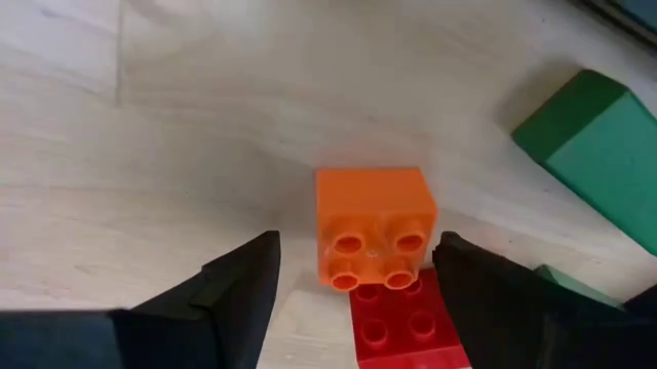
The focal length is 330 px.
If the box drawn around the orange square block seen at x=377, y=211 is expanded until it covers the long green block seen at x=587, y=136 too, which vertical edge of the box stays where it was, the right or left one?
left
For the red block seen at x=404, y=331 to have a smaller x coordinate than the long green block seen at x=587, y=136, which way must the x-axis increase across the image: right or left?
right
